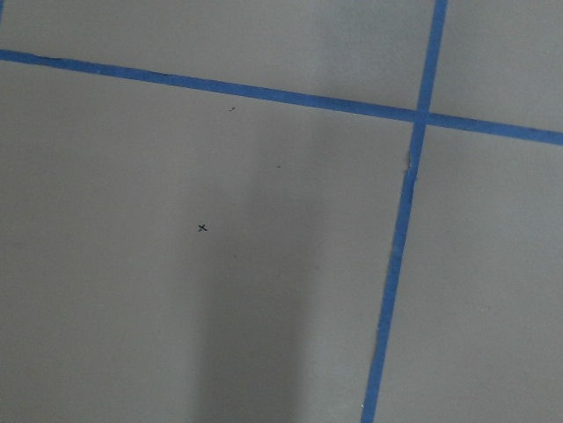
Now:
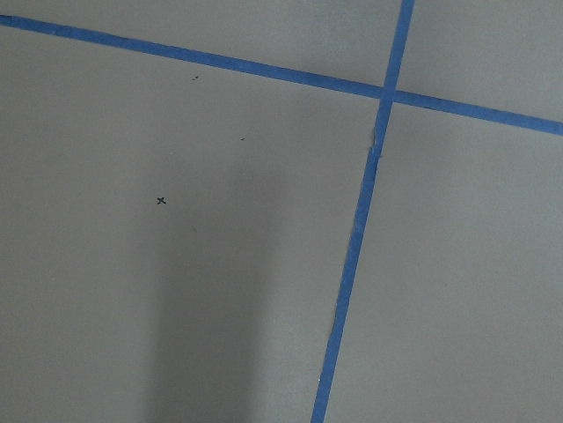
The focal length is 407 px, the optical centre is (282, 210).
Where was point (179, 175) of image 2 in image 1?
[218, 203]
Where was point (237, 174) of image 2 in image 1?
[275, 200]
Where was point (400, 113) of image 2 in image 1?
[435, 135]
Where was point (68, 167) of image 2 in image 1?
[112, 199]
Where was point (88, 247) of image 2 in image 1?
[132, 275]
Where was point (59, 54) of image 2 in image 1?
[103, 92]
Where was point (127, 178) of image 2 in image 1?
[168, 207]
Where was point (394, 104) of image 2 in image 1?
[428, 127]
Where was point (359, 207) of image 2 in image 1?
[397, 230]
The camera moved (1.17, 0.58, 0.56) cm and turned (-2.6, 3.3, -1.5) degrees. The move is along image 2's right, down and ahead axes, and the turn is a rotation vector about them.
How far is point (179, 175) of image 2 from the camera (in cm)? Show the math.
In image 1: (218, 203)
Lens distortion: small
With the camera's turn undone = (218, 203) rotated by (2.6, -3.3, 1.5) degrees = (194, 182)
Shift in x = 194 - 179 = 15 px
Pixels from centre = 194 - 282 = -88 px
Depth = (focal length * move right - pixels from centre * move ahead) / shift = (407 * 1.17 - (-88) * 0.56) / 15 = (476.19 - (-49.28)) / 15 = 525.47 / 15 = 35.0 cm
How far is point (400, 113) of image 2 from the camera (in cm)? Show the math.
In image 1: (435, 135)
Lens distortion: small
With the camera's turn undone = (435, 135) rotated by (2.6, -3.3, 1.5) degrees = (412, 121)
Shift in x = 412 - 400 = 12 px
Pixels from centre = 412 - 282 = 130 px
Depth = (focal length * move right - pixels from centre * move ahead) / shift = (407 * 1.17 - 130 * 0.56) / 12 = (476.19 - 72.8) / 12 = 403.39 / 12 = 33.6 cm
